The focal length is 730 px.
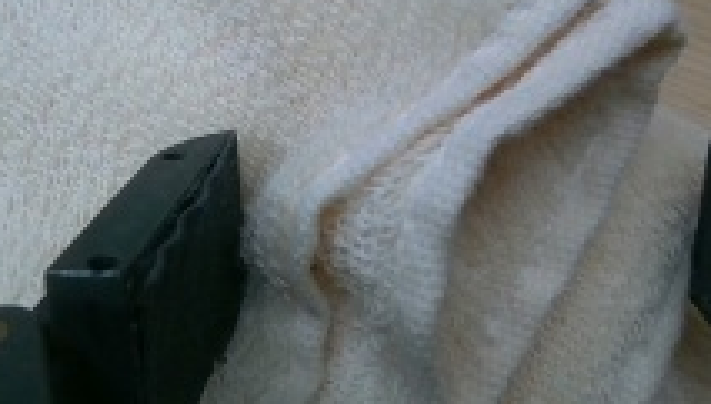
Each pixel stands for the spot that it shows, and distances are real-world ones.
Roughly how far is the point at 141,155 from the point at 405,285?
39 mm

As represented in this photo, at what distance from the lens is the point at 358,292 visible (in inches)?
3.18

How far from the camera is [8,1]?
0.328ft

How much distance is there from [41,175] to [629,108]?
0.243ft

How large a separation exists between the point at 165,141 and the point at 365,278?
3.3 centimetres

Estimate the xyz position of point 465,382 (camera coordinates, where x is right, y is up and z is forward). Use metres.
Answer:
(0.013, -0.020, 0.084)

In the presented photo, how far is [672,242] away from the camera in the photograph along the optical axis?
3.76 inches

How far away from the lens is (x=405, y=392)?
82 millimetres

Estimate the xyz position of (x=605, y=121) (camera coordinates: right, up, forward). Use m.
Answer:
(0.031, 0.010, 0.088)

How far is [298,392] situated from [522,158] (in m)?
0.04

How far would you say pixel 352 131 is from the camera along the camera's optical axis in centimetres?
8.5

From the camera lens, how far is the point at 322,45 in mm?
90

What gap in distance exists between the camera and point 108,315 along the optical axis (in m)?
0.07

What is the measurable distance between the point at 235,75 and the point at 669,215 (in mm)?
61

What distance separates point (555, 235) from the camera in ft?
0.29

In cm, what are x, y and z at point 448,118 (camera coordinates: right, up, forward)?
(1.0, 0.9, 8.0)

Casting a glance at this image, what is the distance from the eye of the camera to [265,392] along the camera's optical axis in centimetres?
8.5
